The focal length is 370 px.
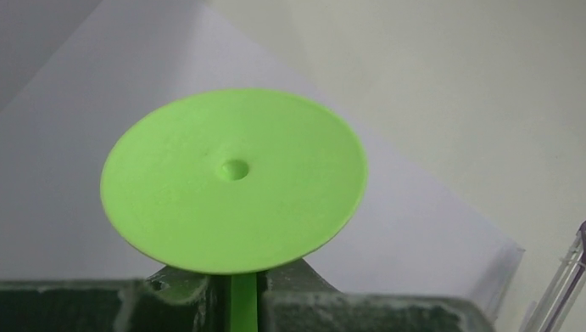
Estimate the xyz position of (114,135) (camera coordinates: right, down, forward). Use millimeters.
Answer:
(-334, -57, 662)

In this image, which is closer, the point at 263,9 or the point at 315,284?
the point at 315,284

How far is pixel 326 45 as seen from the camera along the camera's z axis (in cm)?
83.2

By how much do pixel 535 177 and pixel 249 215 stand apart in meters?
0.95

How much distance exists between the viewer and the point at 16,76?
63.0 centimetres

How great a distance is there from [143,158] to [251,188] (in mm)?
33

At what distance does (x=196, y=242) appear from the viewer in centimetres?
8.2

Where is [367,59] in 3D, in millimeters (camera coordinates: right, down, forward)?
(166, -238, 845)

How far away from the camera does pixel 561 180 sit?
34.21 inches

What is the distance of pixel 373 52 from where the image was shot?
2.801 feet

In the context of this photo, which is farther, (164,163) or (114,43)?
(114,43)

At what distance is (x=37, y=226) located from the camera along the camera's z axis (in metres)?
0.61

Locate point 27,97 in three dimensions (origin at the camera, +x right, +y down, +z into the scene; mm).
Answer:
(-500, -130, 652)

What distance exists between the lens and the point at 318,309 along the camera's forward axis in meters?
0.03

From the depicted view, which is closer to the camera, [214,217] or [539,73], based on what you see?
[214,217]

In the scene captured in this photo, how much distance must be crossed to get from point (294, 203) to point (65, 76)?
74.8cm

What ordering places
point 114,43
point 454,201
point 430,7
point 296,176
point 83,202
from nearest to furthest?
point 296,176
point 83,202
point 114,43
point 454,201
point 430,7

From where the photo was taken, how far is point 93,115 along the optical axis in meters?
0.66

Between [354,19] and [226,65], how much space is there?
0.34 metres

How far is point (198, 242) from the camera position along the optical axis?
82mm

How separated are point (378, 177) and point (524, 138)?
0.39 m

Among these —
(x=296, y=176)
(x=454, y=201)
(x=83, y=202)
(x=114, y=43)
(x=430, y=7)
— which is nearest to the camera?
(x=296, y=176)

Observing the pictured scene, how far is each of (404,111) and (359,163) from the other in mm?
773
